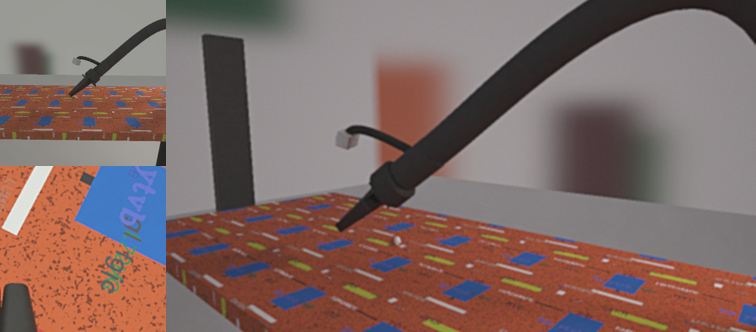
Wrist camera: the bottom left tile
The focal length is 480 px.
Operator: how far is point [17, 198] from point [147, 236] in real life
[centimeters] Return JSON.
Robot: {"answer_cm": 5.6}
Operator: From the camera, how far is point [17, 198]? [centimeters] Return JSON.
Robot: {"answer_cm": 19.6}
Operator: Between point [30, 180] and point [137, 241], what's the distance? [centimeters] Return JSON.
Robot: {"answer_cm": 5.1}
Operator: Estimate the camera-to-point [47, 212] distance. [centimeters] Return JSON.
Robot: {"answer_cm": 19.7}
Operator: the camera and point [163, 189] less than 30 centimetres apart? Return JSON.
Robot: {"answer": true}
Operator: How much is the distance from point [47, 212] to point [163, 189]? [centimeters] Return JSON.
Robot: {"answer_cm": 5.2}
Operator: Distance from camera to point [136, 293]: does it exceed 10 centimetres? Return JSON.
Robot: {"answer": true}
